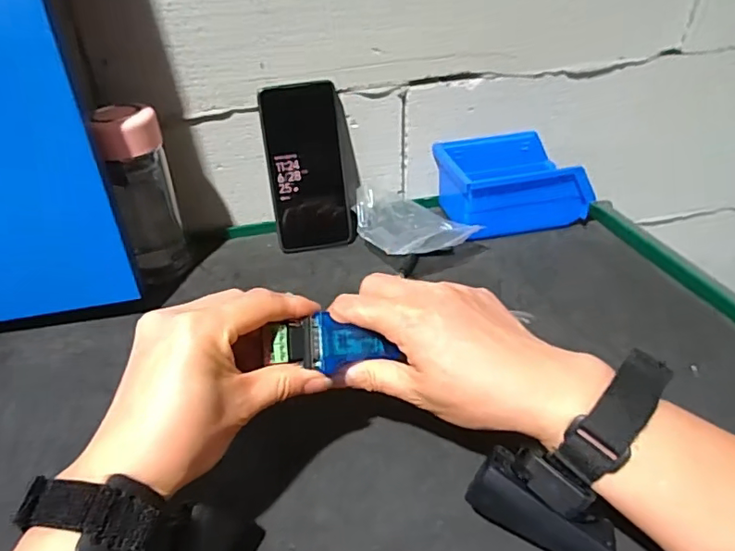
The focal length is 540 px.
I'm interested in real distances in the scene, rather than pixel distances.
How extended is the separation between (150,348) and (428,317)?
0.144 metres

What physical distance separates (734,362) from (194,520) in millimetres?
384

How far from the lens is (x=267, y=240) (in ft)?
1.923

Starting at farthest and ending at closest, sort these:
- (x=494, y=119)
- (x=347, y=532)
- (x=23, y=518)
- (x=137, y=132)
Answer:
(x=494, y=119) > (x=137, y=132) > (x=347, y=532) > (x=23, y=518)

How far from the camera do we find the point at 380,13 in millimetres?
530

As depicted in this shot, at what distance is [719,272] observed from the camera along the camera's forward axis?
30.99 inches

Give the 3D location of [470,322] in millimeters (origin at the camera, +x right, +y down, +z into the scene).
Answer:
(55, 26, 299)

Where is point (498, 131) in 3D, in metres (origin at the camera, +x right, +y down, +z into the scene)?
(0.142, -0.157, 0.621)

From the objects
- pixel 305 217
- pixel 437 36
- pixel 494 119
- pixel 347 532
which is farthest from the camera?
pixel 305 217

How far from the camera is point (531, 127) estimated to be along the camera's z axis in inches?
24.87

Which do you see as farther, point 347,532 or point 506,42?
point 506,42

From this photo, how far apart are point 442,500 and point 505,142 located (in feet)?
1.381

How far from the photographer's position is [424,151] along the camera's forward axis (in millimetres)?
605

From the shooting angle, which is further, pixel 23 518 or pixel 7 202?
pixel 7 202

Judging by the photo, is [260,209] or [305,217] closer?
[260,209]

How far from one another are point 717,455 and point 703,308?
9.11 inches

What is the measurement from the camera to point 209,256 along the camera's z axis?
0.566 m

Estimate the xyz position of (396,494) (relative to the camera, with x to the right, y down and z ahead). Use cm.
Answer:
(1.7, 13.3, 32.5)

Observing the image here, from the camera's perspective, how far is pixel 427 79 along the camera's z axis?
22.43 inches

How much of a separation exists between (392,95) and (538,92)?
0.163 metres

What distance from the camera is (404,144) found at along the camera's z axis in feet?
1.961

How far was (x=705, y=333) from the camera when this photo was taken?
435mm

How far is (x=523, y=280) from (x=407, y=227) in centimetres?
12.2
